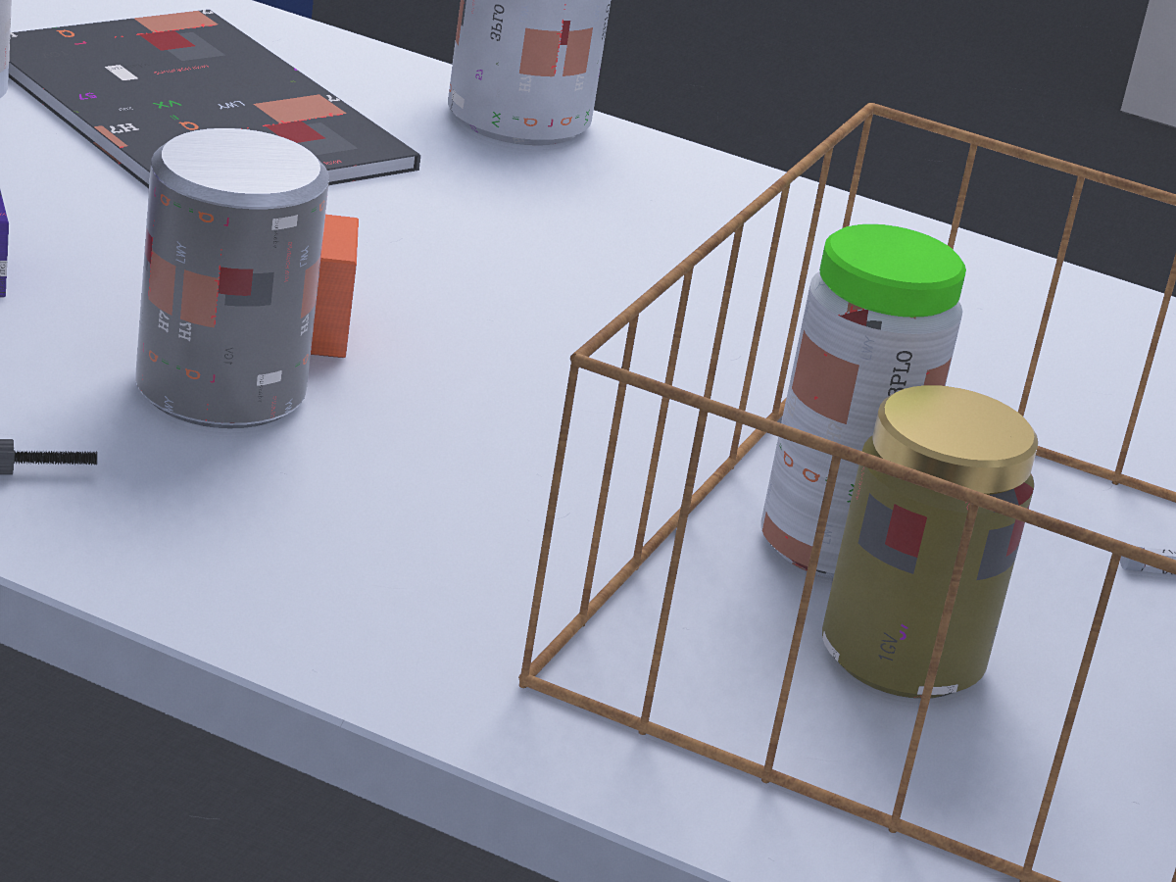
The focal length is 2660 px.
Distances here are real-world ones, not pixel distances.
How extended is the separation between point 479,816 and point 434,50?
3.118m

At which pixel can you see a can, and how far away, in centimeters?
[230, 276], 109.5 centimeters

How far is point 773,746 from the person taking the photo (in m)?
0.959

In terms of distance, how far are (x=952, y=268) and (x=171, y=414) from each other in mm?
335

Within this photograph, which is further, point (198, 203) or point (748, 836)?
point (198, 203)

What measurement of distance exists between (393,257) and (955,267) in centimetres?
35.0

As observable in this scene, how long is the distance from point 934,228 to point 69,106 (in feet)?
1.519

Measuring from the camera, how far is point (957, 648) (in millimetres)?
1015

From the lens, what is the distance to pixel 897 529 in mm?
994

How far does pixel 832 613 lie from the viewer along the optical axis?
1.035m

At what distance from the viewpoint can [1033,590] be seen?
1115 mm

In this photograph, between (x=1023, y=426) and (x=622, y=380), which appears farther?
(x=1023, y=426)

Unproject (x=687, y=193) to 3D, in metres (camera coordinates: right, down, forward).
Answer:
(0.053, -0.133, 1.427)

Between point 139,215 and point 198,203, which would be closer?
point 198,203

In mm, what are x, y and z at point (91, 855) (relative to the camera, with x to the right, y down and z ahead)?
(-417, 348, 2239)

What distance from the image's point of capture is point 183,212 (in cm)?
108.6

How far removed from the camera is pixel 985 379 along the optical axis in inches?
50.50

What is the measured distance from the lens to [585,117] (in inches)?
57.54
